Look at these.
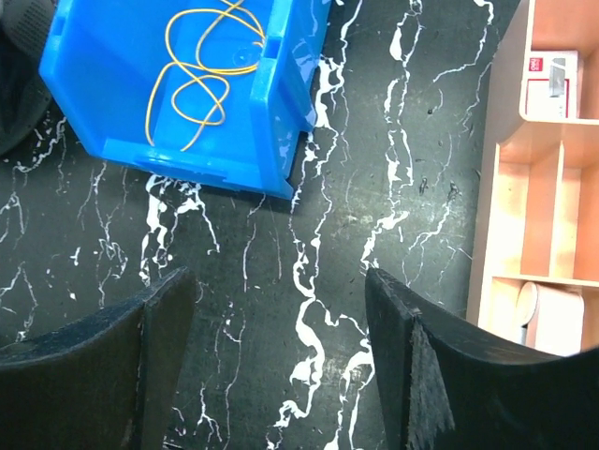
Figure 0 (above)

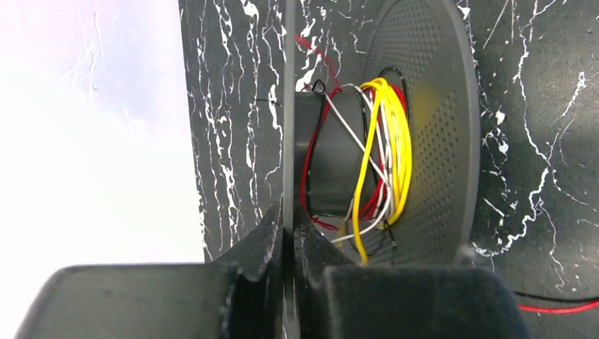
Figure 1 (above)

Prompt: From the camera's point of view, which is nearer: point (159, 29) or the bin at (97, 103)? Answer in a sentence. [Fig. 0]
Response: The bin at (97, 103) is closest.

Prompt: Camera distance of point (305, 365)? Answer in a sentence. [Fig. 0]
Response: The camera is 30.3 cm from point (305, 365).

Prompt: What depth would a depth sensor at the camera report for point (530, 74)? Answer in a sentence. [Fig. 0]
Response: The depth is 27.8 cm.

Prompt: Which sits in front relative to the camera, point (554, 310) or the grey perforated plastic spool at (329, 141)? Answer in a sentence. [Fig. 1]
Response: Pretty sure it's the grey perforated plastic spool at (329, 141).

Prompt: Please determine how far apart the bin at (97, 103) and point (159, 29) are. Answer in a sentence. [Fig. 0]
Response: I'd say 9.1 cm.

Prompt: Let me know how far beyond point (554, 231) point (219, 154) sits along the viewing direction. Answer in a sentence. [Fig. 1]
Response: The gap is 26.0 cm.

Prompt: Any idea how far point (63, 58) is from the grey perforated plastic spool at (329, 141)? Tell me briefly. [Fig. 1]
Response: Approximately 44.1 cm.

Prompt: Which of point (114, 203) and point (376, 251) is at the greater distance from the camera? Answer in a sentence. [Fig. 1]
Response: Point (114, 203) is farther.

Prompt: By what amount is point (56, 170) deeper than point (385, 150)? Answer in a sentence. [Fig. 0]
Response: That's about 6.0 cm.

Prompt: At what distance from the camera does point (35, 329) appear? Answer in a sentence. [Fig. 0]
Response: It's roughly 35.5 cm from the lens.

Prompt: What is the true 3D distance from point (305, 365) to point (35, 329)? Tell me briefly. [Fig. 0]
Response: Somewhere around 24.5 cm.

